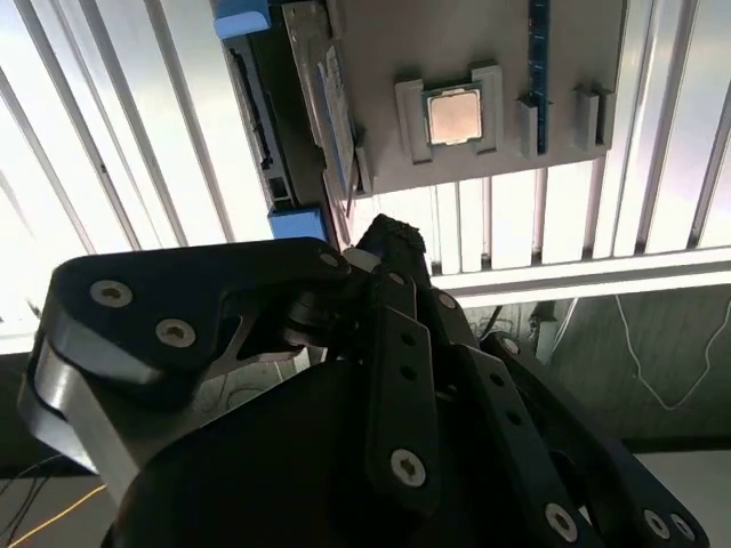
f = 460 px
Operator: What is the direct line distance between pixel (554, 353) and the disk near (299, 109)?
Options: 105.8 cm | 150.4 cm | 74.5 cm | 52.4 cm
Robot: 150.4 cm
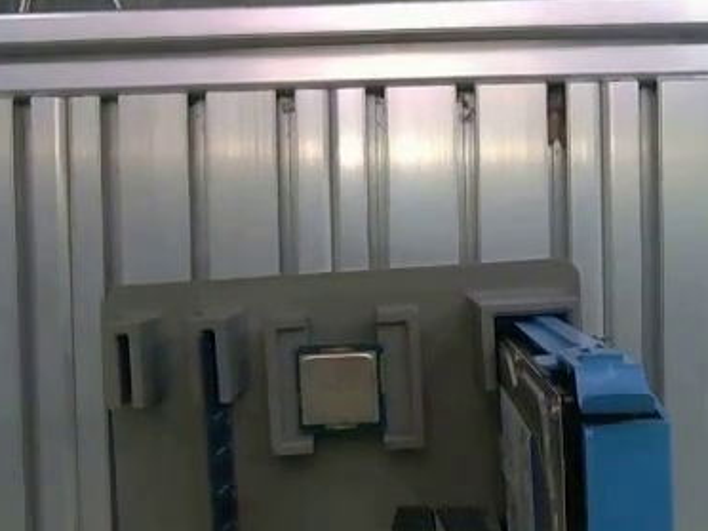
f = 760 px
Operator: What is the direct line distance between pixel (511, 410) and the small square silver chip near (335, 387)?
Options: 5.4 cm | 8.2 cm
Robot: 8.2 cm
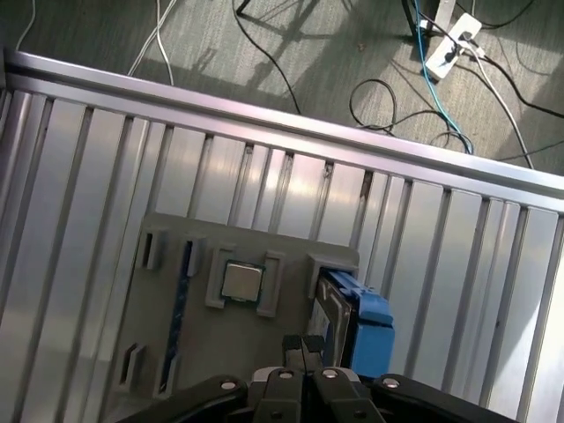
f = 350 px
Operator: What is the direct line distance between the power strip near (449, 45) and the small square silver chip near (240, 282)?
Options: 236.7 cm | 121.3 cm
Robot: 121.3 cm
